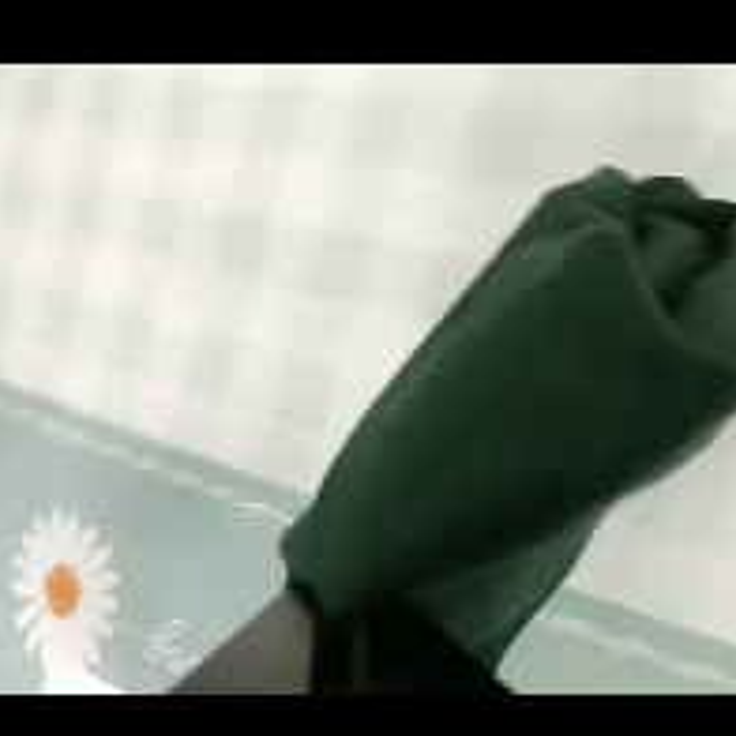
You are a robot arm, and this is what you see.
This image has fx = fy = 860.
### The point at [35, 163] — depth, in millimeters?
679 millimetres.

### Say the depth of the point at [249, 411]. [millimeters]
571 millimetres.

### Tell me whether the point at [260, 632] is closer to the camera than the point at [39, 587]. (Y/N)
Y.

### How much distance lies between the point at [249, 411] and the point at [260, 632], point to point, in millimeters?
425 millimetres.

